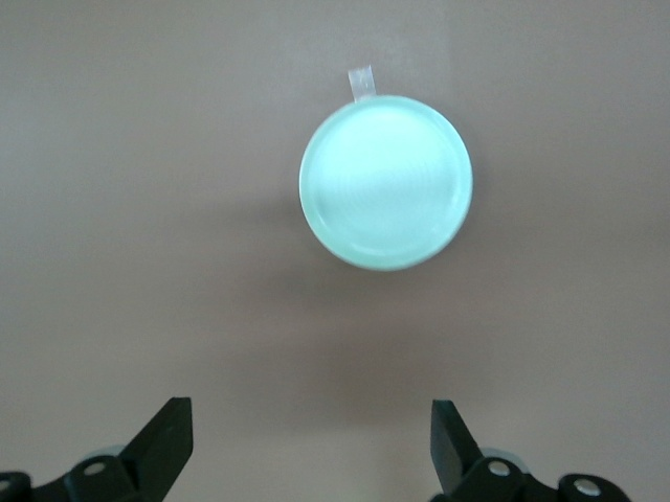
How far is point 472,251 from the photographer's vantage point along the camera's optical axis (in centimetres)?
46.7

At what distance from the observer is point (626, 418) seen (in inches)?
20.99

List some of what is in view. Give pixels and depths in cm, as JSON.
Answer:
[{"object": "green plate", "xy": [385, 181], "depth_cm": 44.2}]

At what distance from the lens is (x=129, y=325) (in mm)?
508

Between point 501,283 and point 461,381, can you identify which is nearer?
point 501,283

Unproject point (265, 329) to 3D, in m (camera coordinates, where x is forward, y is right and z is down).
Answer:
(0.506, -0.091, 0.093)

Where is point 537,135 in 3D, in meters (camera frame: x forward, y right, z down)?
(0.423, 0.209, -0.126)

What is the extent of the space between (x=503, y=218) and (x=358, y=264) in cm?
17.0

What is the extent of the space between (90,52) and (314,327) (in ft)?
1.251

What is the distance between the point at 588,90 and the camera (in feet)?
1.337

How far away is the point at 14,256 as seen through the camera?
18.95 inches

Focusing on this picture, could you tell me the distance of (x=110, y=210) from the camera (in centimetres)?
46.0

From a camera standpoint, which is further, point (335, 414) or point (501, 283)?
point (335, 414)

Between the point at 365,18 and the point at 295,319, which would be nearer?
the point at 365,18

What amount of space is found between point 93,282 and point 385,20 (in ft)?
1.455

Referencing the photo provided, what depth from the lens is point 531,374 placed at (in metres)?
0.516

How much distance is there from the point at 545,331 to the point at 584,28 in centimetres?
33.1

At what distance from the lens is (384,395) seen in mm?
531
